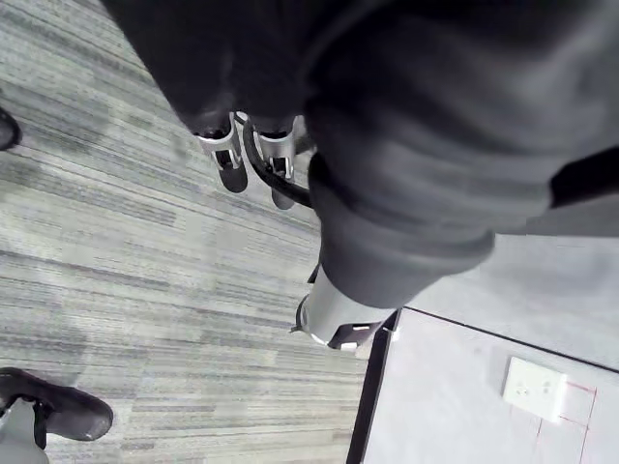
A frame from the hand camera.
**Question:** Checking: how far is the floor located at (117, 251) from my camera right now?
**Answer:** The distance between the lens and the floor located at (117, 251) is 507 mm.

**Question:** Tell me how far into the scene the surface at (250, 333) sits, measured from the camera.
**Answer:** The range from the camera to the surface at (250, 333) is 660 mm.

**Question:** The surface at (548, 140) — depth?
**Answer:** The camera sees the surface at (548, 140) at a depth of 42 mm.

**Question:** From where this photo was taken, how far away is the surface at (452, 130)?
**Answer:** The surface at (452, 130) sits 47 mm from the camera.

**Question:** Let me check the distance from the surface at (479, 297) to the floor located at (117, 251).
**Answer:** A string stretched from the surface at (479, 297) to the floor located at (117, 251) would measure 722 mm.

